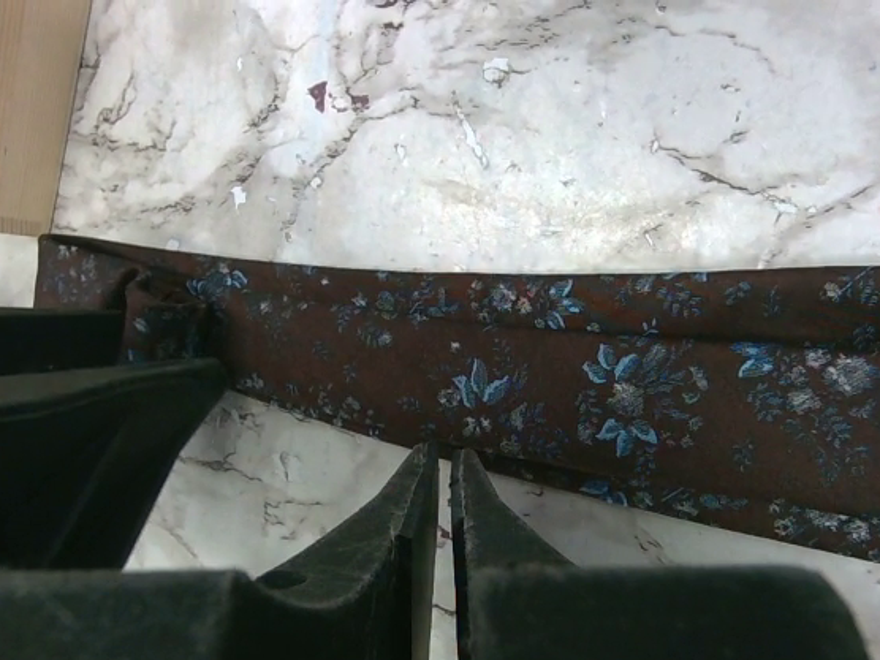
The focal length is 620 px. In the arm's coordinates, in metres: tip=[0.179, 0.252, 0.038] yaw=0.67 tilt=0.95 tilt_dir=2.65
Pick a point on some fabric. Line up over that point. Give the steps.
Fabric: pixel (785, 404)
Where the gripper would land: (495, 452)
Offset right in the image ≈ 0.072 m
Offset up in the image ≈ 0.014 m
Image right, in the arm's axes = (cos(yaw), sin(yaw)) = (cos(0.67), sin(0.67)) = (0.784, 0.621)
Image up, in the arm's axes = (-sin(yaw), cos(yaw)) = (-0.621, 0.784)
Move = offset right × image right + offset up × image up = 0.072 × (0.784, 0.621) + 0.014 × (-0.621, 0.784) = (0.048, 0.056) m
Goal = tip + move = (0.179, 0.252) + (0.048, 0.056) = (0.227, 0.308) m
Distance to move = √(0.048² + 0.056²) = 0.074 m
Lined up before the move (within 0.02 m)? 0.074 ≥ 0.02, so no
